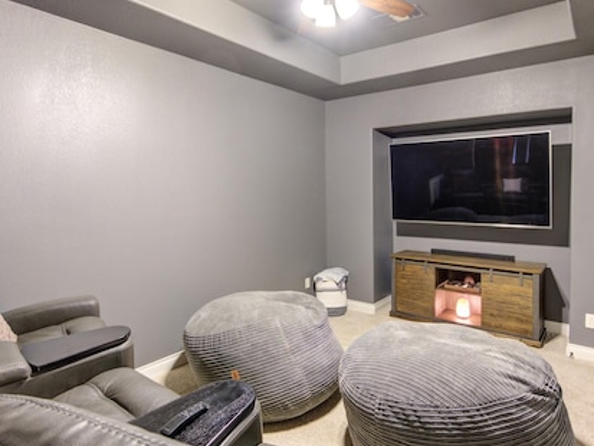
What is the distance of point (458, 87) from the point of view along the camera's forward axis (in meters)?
3.87

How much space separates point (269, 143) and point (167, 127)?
3.84 feet

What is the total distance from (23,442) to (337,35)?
3.66 metres

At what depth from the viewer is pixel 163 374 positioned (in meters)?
3.12

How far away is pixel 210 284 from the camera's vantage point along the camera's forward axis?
3.49m

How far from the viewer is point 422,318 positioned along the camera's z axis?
13.8 feet

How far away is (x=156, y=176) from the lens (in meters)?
3.03

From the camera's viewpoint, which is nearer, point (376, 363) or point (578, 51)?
point (376, 363)

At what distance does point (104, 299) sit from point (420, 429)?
2.16m

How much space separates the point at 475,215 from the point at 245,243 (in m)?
2.32

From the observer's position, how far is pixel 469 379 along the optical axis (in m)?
1.73

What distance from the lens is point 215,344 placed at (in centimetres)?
236

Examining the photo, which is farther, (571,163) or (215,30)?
(571,163)

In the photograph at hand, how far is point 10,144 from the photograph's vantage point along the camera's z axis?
2.28 meters

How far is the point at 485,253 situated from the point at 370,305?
53.0 inches

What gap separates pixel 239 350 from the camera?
232cm

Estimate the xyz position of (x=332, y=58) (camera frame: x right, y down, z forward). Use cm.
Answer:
(36, -169, 396)

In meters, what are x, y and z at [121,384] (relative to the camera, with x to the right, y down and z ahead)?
(-0.78, 0.71, 1.83)

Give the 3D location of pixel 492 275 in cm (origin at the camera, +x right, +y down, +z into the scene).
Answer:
(179, 47, 376)

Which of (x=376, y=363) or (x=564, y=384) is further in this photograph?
(x=564, y=384)

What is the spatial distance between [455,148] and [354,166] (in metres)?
1.09

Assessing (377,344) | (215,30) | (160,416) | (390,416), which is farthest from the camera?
(215,30)

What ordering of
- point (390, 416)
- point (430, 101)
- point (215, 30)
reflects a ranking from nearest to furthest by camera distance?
point (390, 416) → point (215, 30) → point (430, 101)
